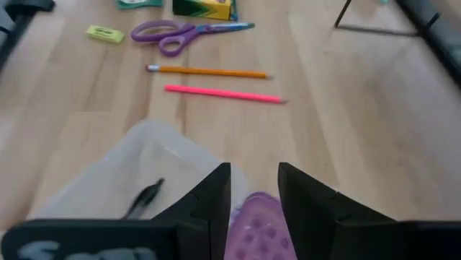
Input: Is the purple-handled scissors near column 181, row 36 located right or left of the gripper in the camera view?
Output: left
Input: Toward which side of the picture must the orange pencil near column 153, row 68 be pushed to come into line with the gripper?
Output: right
